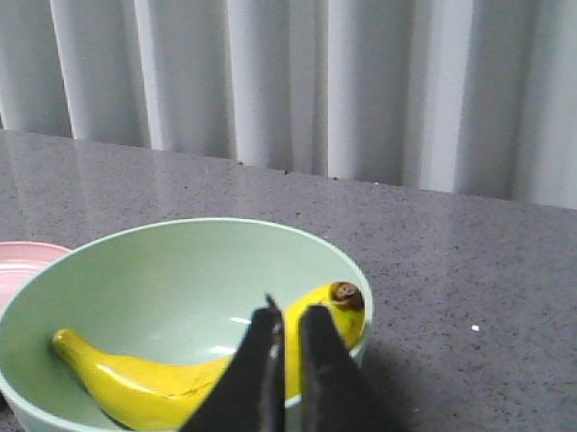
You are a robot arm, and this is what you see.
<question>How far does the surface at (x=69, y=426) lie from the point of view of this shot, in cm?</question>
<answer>Somewhere near 24.5 cm.</answer>
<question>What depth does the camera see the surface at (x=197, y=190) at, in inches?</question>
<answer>28.1 in or so.</answer>
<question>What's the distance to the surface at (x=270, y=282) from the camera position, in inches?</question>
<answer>I'd estimate 16.0 in.</answer>
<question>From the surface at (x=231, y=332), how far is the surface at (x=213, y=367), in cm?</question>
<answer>My estimate is 6.8 cm.</answer>
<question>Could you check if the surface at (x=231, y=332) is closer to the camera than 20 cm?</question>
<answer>no</answer>
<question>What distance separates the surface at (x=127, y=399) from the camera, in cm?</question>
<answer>32.8 cm or so.</answer>
